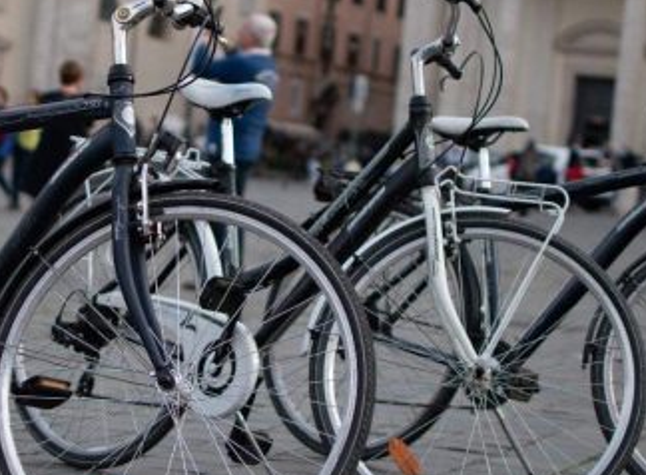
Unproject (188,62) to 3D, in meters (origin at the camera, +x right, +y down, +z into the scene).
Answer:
(-0.38, -0.50, 6.30)

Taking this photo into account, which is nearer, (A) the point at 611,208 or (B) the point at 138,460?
(B) the point at 138,460

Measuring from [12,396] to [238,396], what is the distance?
0.59m

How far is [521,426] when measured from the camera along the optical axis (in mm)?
7054

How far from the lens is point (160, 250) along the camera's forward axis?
19.5 feet

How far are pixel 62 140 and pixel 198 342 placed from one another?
38.0ft

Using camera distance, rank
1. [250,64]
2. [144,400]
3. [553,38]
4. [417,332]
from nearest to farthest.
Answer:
[144,400]
[417,332]
[250,64]
[553,38]

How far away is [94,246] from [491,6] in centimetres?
6198

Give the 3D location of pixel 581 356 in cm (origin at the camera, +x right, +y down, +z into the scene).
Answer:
(84, 39, 729)

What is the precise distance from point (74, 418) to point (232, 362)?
634 millimetres

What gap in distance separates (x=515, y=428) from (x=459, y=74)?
1148 millimetres

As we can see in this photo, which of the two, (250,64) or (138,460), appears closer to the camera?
(138,460)

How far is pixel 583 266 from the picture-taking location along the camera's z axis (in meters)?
6.67

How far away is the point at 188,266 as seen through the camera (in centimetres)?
626

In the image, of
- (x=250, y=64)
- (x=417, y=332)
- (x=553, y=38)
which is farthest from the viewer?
(x=553, y=38)

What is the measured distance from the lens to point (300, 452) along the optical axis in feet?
22.6

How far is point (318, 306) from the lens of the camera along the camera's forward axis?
591 cm

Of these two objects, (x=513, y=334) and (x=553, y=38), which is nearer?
(x=513, y=334)

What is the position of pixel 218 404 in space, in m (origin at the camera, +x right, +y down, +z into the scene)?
(-0.27, 0.44, 5.78)

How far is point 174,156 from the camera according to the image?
265 inches

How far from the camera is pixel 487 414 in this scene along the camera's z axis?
6.81 metres

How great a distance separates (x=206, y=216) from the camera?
5.67 metres

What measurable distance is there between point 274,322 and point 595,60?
60773 mm
